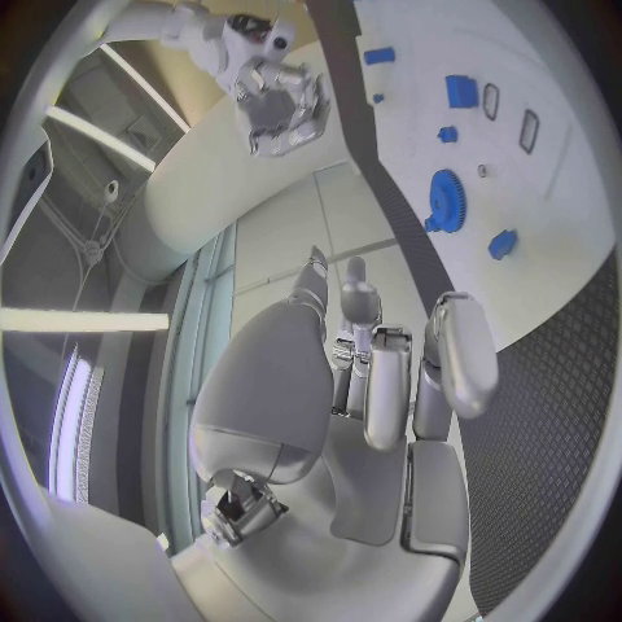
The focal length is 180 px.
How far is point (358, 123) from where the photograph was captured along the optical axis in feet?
1.227

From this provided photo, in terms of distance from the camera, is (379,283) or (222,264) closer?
(379,283)

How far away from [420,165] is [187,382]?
7.634 feet

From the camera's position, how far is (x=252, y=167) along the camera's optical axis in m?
1.162

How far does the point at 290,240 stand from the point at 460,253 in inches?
51.65

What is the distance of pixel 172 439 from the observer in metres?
1.290

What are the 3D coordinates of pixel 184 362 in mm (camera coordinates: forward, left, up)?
(1674, 1489, -431)

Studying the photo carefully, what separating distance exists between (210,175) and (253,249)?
62.4cm

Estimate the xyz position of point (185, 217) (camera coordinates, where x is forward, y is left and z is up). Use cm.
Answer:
(120.3, 111.7, 68.4)

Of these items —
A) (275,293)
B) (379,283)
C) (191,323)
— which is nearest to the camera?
(379,283)

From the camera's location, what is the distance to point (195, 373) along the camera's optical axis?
1741mm

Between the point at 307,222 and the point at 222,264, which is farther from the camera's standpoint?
the point at 222,264

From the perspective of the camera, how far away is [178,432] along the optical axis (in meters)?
1.384

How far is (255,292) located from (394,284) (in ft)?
3.321

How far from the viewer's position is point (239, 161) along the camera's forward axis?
108.0cm

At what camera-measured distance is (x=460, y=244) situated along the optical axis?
6.40 inches

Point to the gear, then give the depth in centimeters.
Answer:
[446,200], 14.6 centimeters

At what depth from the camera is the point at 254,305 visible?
4.310ft
